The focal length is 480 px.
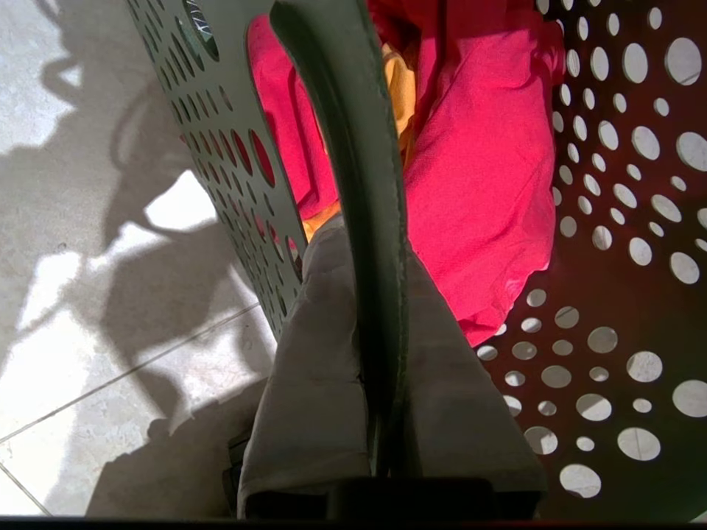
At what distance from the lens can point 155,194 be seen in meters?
0.44

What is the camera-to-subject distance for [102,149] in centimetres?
41.4

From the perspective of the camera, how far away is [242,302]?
50.6 cm

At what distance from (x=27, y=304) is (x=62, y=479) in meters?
0.19

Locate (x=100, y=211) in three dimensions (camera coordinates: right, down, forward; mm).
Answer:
(-235, -50, 425)

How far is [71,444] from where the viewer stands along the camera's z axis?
0.47 meters

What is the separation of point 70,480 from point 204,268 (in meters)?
0.26

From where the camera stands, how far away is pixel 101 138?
412 mm

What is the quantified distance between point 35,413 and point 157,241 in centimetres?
21.0

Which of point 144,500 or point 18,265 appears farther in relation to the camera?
point 144,500

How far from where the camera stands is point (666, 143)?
24.1 centimetres

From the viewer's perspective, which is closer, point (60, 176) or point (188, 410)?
point (60, 176)

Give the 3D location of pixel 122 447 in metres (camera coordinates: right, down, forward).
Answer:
(-0.247, 0.194, 0.487)

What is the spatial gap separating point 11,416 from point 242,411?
228 mm

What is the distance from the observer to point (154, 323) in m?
0.47

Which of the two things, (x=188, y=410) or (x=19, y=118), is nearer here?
(x=19, y=118)

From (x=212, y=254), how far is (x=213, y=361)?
12.0 centimetres

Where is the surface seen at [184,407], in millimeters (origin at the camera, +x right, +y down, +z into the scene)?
(-185, 154, 505)

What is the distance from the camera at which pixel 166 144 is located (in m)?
0.44

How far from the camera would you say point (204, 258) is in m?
0.48

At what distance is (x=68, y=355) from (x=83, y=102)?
23.8cm
